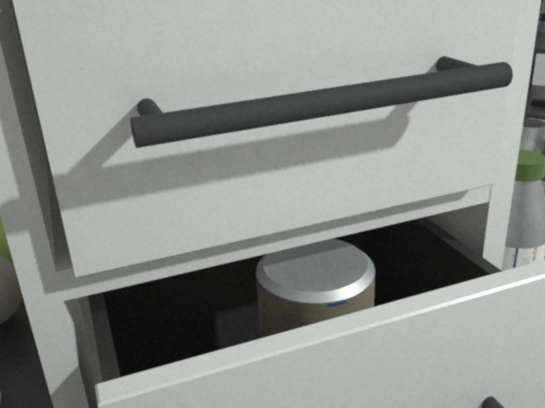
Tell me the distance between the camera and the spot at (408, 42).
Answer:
0.267 metres
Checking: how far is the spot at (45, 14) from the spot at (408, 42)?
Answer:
0.155 metres
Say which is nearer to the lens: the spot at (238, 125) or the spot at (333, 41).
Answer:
the spot at (238, 125)
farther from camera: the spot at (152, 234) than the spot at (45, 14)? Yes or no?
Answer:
yes
